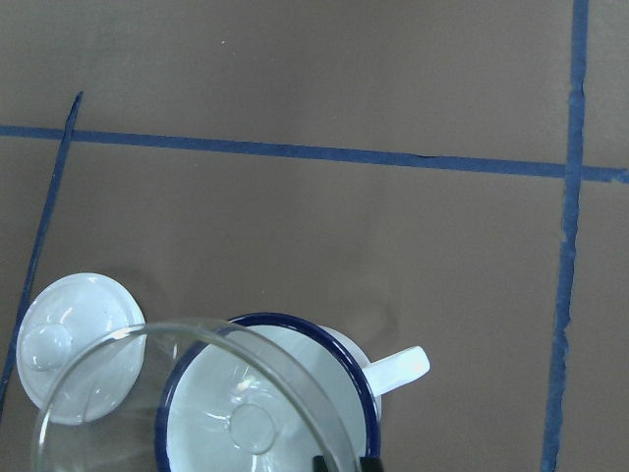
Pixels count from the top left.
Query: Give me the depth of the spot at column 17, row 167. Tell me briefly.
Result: It's roughly 39.9 centimeters from the lens.
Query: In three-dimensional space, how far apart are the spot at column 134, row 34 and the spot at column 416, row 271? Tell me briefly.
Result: They're about 31.3 centimeters apart.
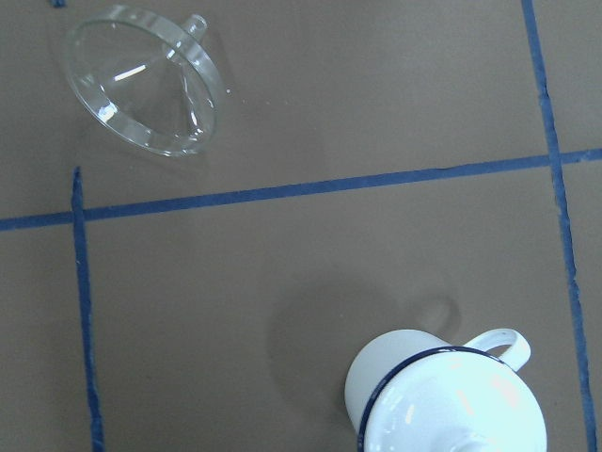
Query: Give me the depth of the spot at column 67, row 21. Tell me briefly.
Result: It's roughly 35.7 centimeters from the lens.
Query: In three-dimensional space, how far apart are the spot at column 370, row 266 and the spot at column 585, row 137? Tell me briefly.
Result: They're about 21.8 centimeters apart.
